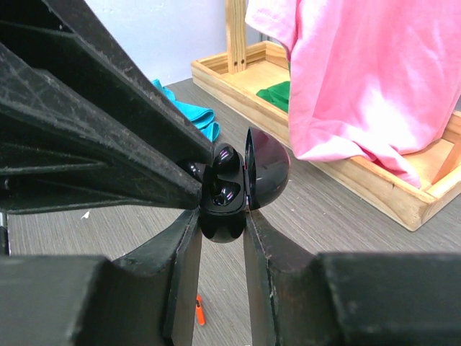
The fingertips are 19 cm off the table.
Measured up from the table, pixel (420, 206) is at 4 cm.
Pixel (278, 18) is 23 cm above the table.
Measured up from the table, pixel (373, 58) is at 14 cm.
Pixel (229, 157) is 22 cm above the table.
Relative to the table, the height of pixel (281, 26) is 22 cm.
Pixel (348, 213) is 0 cm above the table.
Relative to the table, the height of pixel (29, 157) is 25 cm.
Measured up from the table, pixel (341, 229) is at 0 cm.
